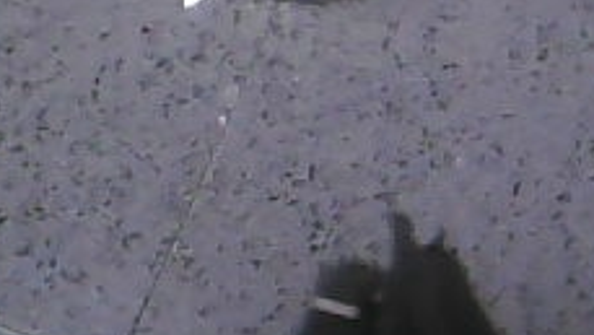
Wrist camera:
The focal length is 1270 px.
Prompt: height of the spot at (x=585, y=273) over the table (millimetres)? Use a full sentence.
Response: Measured up from the table, the spot at (x=585, y=273) is at 0 millimetres.

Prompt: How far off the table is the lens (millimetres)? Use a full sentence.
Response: The camera is 291 millimetres above the table.

